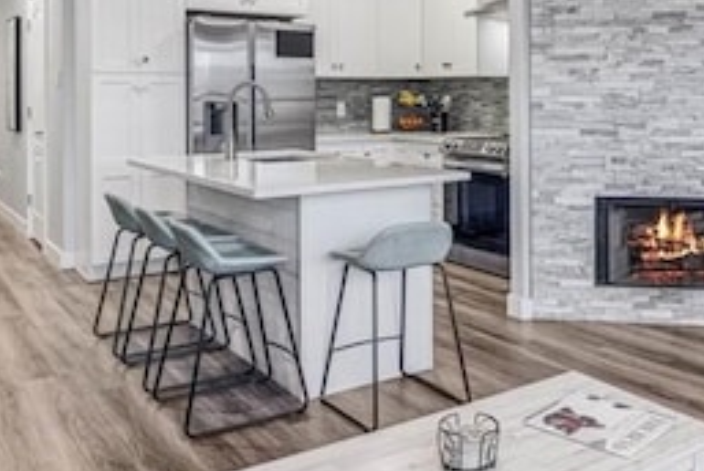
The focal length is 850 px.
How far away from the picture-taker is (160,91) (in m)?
6.11

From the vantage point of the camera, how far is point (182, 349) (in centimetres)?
448

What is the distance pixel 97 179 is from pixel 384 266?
324cm

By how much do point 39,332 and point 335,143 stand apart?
2.90m

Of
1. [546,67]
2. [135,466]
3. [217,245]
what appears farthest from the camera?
[546,67]

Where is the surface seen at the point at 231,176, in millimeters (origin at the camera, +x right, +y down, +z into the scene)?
(-474, -254, 3635)

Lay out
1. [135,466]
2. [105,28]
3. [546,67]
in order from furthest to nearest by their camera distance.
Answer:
1. [105,28]
2. [546,67]
3. [135,466]

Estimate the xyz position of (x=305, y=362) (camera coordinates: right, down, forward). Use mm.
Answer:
(-165, 503, 3660)

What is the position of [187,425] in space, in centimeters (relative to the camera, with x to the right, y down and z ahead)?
(-57, 68, 339)

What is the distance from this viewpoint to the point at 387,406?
3.58 meters

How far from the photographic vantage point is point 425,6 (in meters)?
6.90

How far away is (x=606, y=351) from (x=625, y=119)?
1.26 m

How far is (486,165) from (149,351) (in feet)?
8.64

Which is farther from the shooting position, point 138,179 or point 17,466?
point 138,179

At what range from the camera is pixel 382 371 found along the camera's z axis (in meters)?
3.87

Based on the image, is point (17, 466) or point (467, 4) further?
point (467, 4)

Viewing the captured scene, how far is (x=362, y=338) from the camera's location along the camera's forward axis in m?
3.78

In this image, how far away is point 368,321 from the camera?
3784mm

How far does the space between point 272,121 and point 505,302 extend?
2237mm

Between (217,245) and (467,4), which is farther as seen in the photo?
(467,4)

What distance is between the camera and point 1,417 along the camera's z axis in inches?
144

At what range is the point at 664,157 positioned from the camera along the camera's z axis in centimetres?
436

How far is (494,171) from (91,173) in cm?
266
